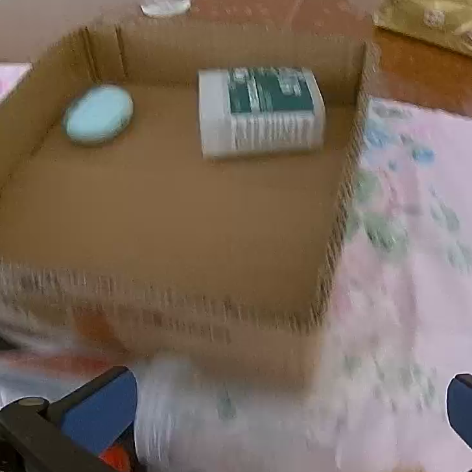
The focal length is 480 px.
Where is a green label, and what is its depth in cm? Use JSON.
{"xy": [262, 113], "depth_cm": 30.0}
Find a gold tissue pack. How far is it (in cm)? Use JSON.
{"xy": [440, 6], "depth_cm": 43.5}
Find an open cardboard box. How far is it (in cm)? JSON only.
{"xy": [129, 298], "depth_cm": 19.1}
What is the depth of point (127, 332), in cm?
22.0
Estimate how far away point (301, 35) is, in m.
0.334
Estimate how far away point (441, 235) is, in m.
0.316
